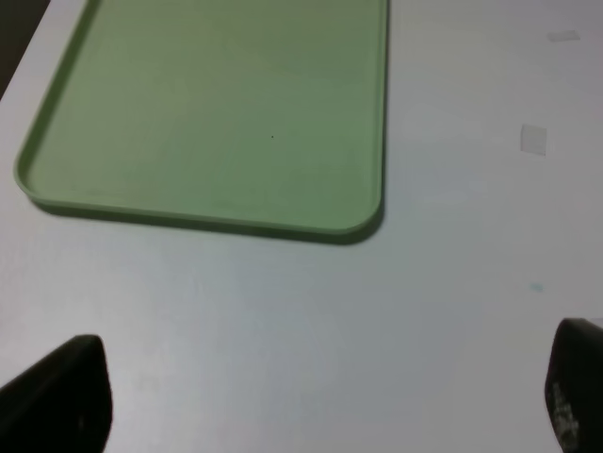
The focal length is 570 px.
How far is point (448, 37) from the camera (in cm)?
51.5
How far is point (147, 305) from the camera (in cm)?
37.0
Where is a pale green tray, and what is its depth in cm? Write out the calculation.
Pixel: (205, 113)
Edge pixels: (39, 111), (383, 121)
Size in pixels = sqrt((383 - 39)^2 + (121 - 111)^2) = 344 px
True size: about 26.5 cm
Distance = focal length * true size / size in pixels = 570 * 26.5 / 344 = 43.9 cm
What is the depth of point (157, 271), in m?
0.383
